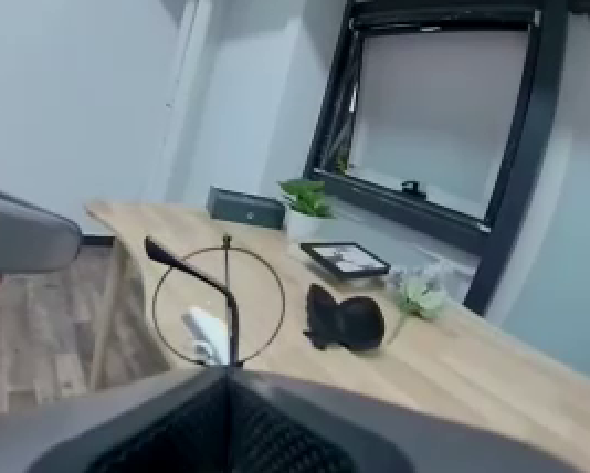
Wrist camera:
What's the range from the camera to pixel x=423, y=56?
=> 129.7 centimeters
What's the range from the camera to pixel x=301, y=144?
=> 153.8 centimeters
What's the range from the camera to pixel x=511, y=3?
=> 94.1 centimeters
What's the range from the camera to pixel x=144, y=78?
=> 183.8 centimeters
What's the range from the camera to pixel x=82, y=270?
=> 174.3 centimeters
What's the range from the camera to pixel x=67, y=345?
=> 119.3 centimeters
